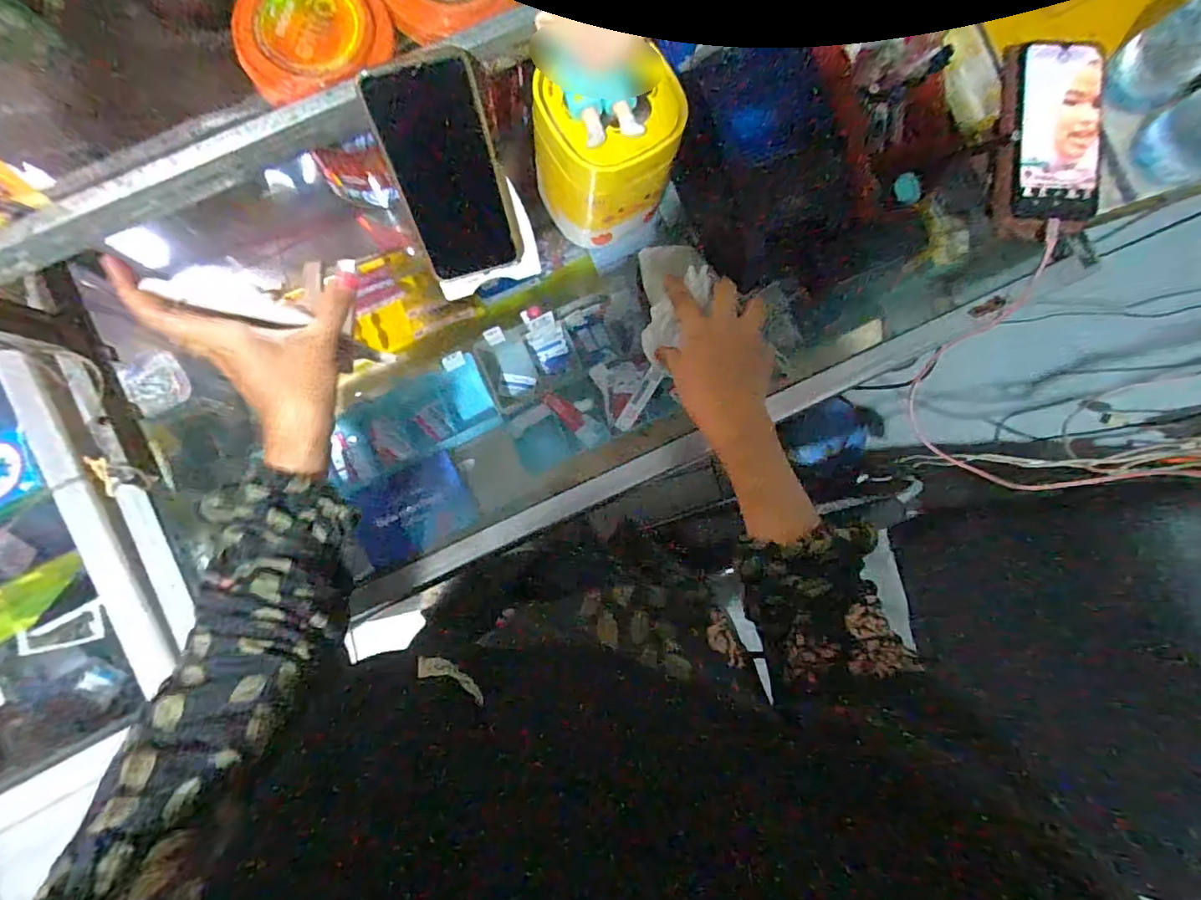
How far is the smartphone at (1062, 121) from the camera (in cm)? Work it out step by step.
Opposite edges: (1061, 42), (1053, 218)
Actual span across the view ≈ 15.9 cm
Apparent span = √((1061 − 1053)² + (218 − 42)²) = 176 px
Focal length ≈ 560 px
Depth = focal length × actual span ÷ apparent span = 560 × 15.9 ÷ 176 = 50.6 cm
